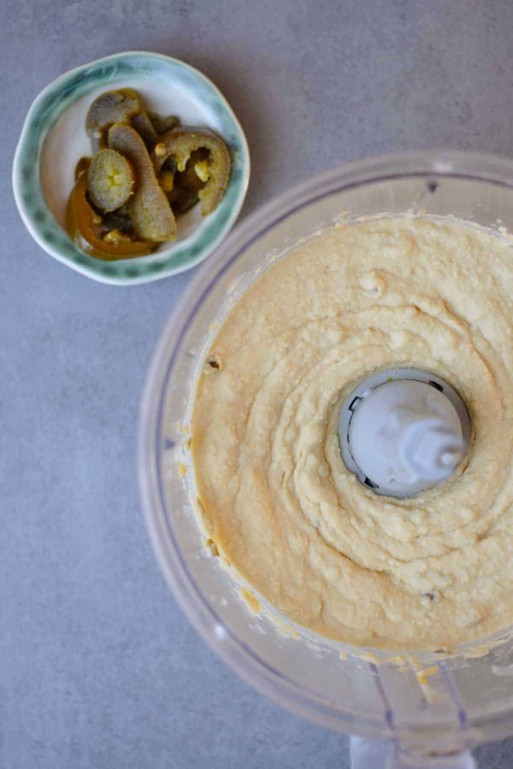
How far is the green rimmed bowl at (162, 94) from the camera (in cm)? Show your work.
Edges: (11, 168), (251, 168)
Real span ≈ 9.7 cm
Span in pixels = 251 - 11 = 240 px
Focal length ≈ 1390 px
Depth = focal length × real span / span in pixels = 1390 × 9.7 / 240 = 56.2 cm
